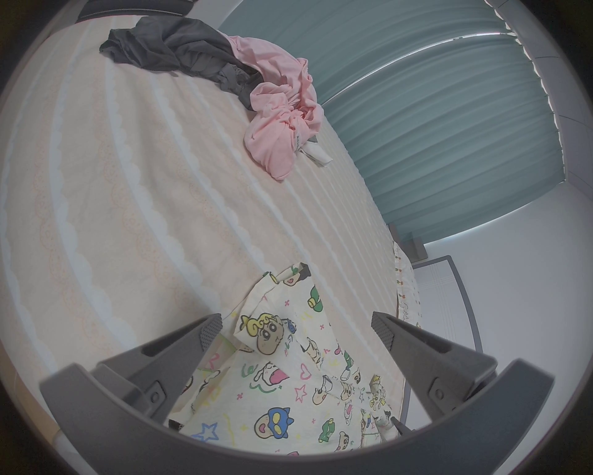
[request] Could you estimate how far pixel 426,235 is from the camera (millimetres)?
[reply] approx. 1363 millimetres
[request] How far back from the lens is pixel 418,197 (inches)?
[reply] approx. 48 inches
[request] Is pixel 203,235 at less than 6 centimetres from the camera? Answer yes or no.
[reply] no
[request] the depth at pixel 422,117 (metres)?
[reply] approx. 0.85 metres
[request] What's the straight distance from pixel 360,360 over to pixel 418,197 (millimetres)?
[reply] approx. 1488 millimetres
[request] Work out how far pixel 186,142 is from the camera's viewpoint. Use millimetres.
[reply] approx. 163 millimetres
